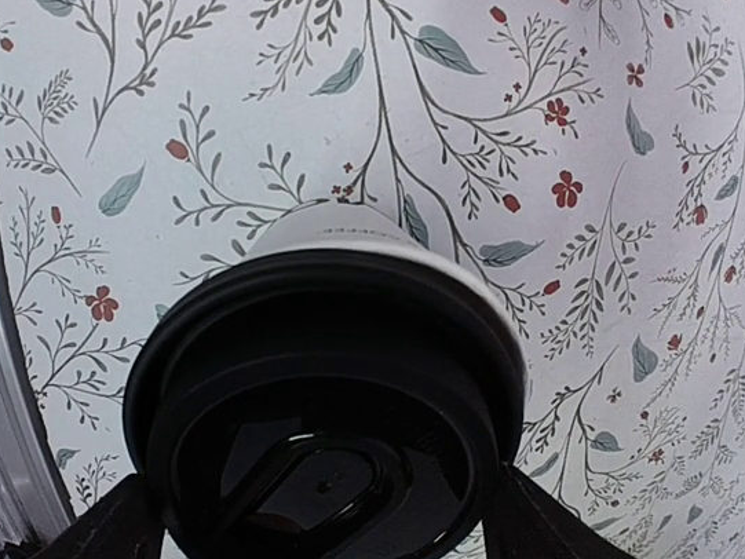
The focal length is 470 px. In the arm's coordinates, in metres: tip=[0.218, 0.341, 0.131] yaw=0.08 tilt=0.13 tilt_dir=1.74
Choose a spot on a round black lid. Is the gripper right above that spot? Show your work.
Round black lid: pixel (322, 413)
Going straight down, the gripper lands at: (321, 498)
Error right in the picture ≈ 0.001 m
Error up in the picture ≈ 0.028 m
Picture right, in the arm's axes = (cos(yaw), sin(yaw)) = (cos(0.08), sin(0.08)) = (0.997, 0.080)
Picture up, in the arm's axes = (-sin(yaw), cos(yaw)) = (-0.080, 0.997)
Move = error right × picture right + error up × picture up = 0.001 × (0.997, 0.080) + 0.028 × (-0.080, 0.997) = (-0.001, 0.028) m
New position = tip + move = (0.218, 0.341) + (-0.001, 0.028) = (0.217, 0.369) m
Length of the move = √((-0.001)² + 0.028²) = 0.028 m
Lined up (within 0.02 m)? 0.028 ≥ 0.02, so no
